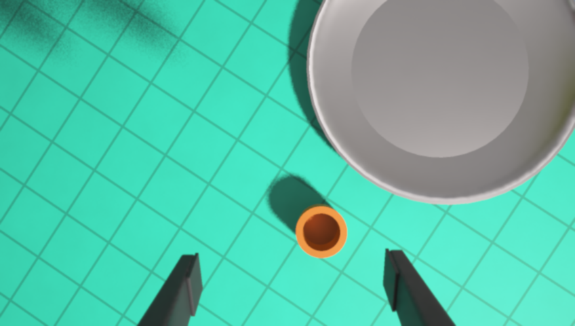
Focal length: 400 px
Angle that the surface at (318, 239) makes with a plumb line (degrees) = 90
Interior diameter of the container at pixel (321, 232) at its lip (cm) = 2.5
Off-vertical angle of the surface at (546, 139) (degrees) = 62
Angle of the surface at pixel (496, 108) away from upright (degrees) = 90
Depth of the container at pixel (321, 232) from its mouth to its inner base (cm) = 2.1
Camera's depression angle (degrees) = 88
